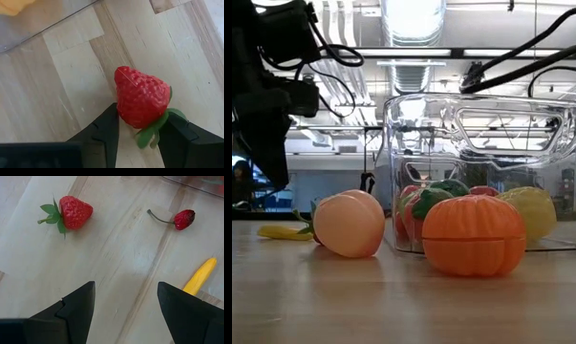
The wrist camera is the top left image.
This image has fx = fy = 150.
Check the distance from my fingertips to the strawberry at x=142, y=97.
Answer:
2.8 cm
